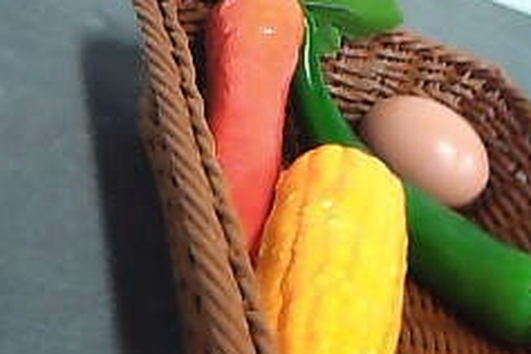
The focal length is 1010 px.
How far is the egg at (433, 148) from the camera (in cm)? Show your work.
Actual span ~ 5.9 cm
Endpoints: (372, 107), (486, 183)
Span in the image = sqrt((486 - 372)**2 + (183 - 107)**2) = 137 px
Distance from the camera = focal length * actual span / span in the image = 1010 * 5.9 / 137 = 43.5 cm
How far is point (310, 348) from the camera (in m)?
0.276
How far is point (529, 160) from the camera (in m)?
0.448
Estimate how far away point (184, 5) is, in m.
0.429
